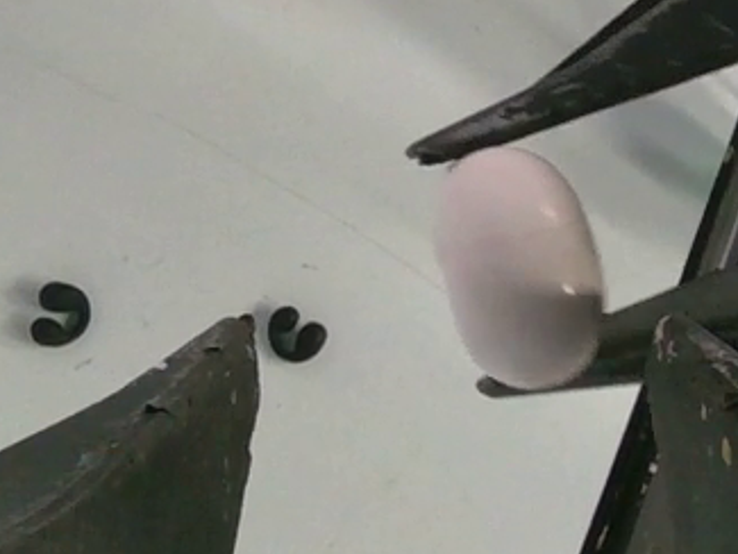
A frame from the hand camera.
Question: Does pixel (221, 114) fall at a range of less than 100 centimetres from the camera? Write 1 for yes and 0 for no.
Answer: 1

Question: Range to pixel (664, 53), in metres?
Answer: 0.156 metres

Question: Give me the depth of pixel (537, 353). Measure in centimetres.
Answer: 15.3 centimetres

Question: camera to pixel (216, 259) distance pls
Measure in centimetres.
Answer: 45.7 centimetres

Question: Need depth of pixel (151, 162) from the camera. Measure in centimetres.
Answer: 46.1 centimetres

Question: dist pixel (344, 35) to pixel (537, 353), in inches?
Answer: 15.6 inches

